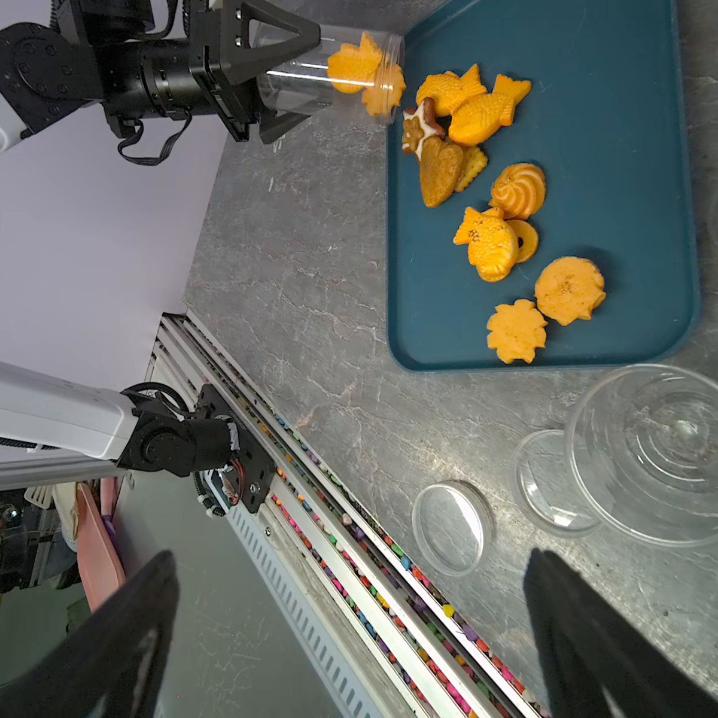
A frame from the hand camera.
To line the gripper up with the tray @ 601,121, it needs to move 0.17m to the right.
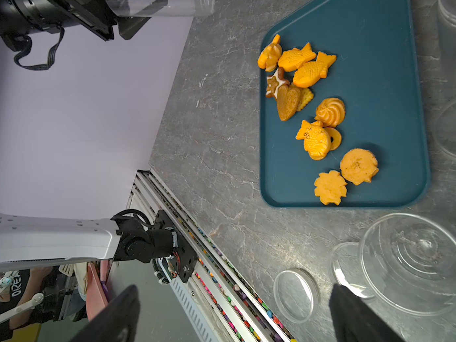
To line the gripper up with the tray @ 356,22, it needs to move 0.17m to the right.
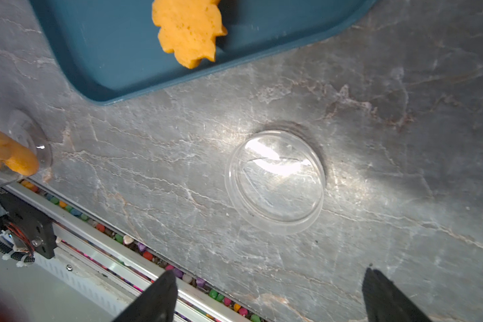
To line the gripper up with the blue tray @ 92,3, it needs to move 0.12m to the left.
